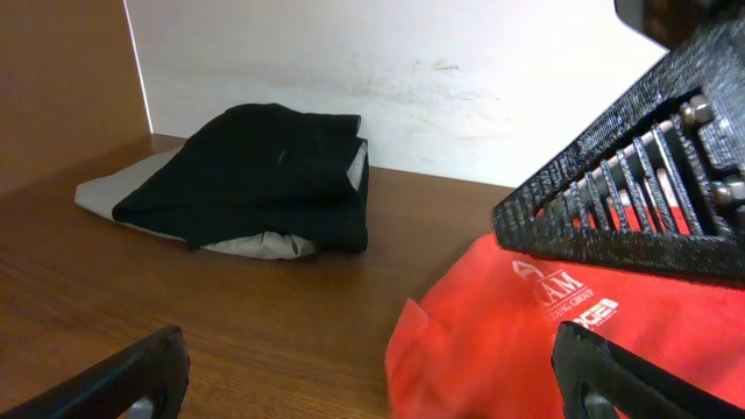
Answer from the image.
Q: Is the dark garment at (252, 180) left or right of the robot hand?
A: left
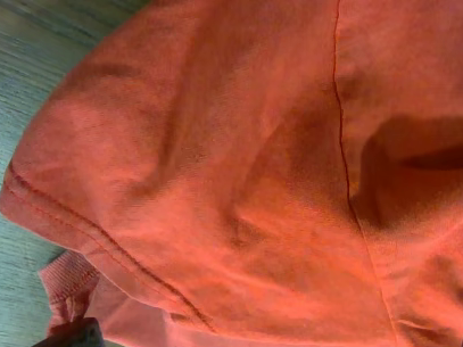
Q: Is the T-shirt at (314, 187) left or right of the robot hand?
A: right
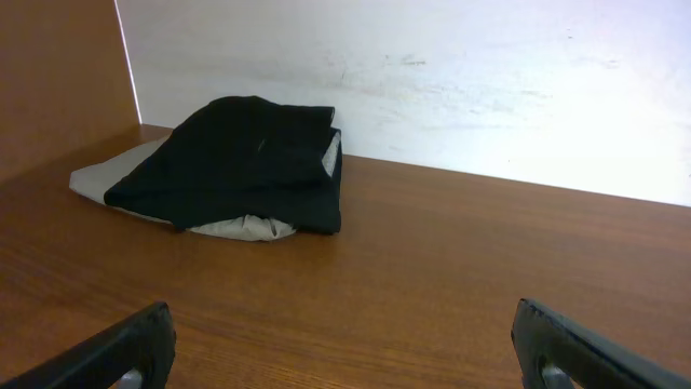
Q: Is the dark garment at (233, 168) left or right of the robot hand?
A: left
